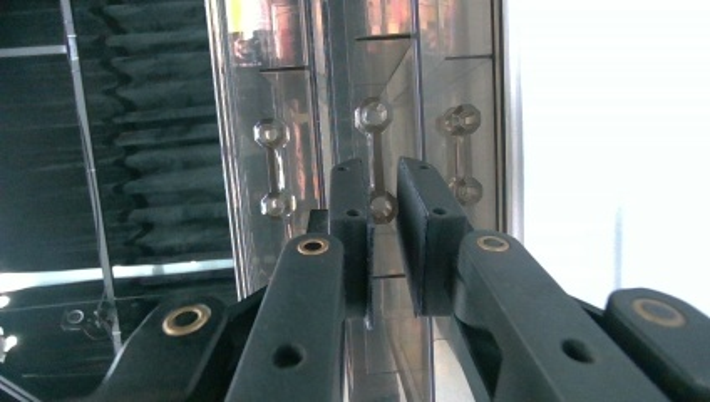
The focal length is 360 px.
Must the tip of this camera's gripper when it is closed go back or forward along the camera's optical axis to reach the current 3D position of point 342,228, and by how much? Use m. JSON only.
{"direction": "back", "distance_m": 0.031}

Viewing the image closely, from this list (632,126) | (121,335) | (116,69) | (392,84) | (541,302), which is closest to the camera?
(541,302)

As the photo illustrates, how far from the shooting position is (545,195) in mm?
117

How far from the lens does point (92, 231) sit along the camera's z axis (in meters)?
2.00

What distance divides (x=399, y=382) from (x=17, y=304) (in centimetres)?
274.7

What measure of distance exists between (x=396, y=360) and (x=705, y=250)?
0.08m

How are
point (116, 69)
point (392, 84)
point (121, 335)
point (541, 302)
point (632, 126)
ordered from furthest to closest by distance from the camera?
point (121, 335) > point (116, 69) > point (392, 84) > point (632, 126) > point (541, 302)

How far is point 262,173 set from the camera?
119 mm

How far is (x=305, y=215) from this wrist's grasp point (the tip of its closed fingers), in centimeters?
2.8

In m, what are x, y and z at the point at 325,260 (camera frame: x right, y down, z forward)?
(-0.006, 0.011, 0.070)

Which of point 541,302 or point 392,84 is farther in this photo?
point 392,84

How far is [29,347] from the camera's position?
6.746 ft

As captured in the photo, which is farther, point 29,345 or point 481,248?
point 29,345

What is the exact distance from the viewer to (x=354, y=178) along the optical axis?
0.10 meters

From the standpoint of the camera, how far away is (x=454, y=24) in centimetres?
12.1

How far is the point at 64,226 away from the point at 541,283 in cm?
252.9

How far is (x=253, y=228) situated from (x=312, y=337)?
0.253 feet

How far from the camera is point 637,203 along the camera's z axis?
0.08 meters

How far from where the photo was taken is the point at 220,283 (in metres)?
2.10

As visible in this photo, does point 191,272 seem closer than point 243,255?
No

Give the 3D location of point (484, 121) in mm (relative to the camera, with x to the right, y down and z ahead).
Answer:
(47, -29, 133)

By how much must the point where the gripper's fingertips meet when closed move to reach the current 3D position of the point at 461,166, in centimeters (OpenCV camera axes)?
(2.6, -1.4, 1.2)

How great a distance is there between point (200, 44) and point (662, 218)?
223.2 cm

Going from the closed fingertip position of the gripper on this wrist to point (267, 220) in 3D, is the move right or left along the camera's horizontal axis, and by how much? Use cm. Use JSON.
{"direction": "left", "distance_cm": 3.9}

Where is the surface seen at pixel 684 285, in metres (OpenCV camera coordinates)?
(0.064, 0.016, 0.071)

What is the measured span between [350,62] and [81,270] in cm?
248.5

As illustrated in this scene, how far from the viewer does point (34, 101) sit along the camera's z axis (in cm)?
190.0
